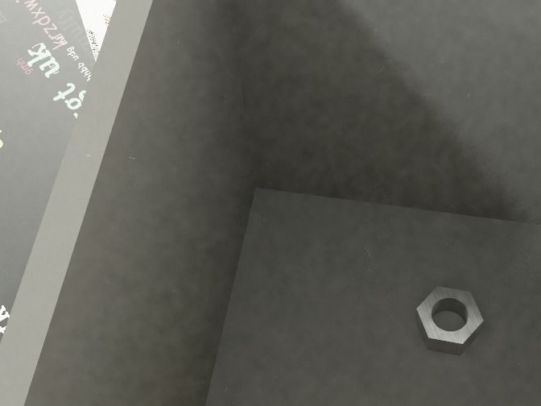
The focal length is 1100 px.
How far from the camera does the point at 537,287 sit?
505 mm

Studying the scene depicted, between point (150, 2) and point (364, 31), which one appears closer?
point (150, 2)

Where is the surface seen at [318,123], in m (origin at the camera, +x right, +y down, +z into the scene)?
(0.021, -0.035, 0.484)

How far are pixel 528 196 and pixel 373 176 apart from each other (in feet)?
0.23

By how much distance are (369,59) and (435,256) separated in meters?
0.12

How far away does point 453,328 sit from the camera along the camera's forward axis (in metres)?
0.50

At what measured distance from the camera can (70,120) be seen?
574 millimetres

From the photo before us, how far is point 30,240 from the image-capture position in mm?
538

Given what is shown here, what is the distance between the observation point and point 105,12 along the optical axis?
46.2 cm

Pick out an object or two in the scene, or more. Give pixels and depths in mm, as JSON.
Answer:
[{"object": "nut", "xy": [456, 305], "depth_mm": 494}]

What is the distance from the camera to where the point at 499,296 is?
50.4 cm

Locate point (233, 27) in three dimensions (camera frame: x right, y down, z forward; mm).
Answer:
(-15, -70, 438)

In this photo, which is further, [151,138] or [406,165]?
[406,165]

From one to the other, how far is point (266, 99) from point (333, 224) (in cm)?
8.3

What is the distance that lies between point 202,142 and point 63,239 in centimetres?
13.6

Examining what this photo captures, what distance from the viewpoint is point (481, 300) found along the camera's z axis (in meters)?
0.50

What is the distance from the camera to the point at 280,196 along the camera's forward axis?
21.19 inches
